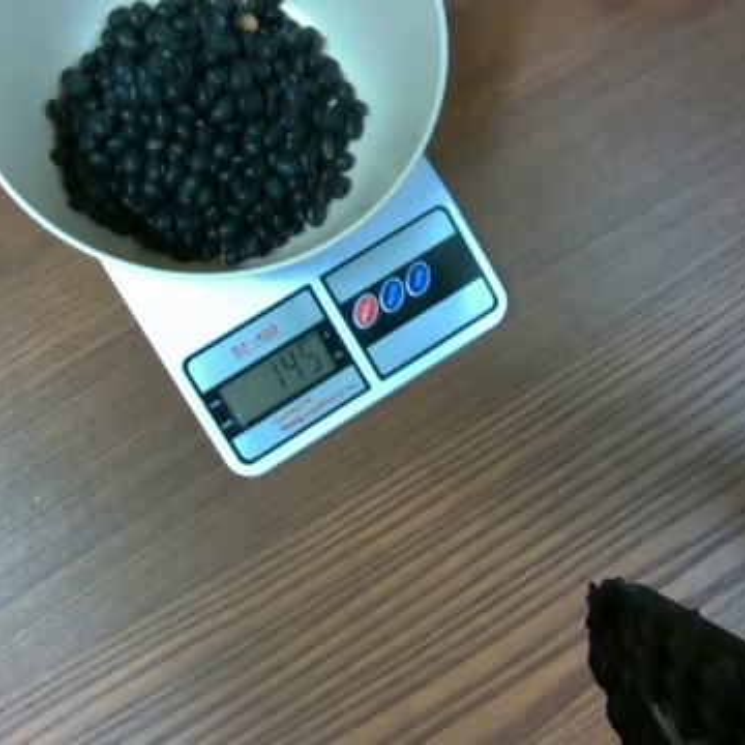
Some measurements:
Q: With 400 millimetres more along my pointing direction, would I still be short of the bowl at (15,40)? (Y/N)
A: N
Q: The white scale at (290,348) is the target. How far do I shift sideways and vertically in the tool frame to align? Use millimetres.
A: left: 2, then down: 52
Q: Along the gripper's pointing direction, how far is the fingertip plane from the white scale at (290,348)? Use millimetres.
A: 208
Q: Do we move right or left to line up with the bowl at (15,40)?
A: left
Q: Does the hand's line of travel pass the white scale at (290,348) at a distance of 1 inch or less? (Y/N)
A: N
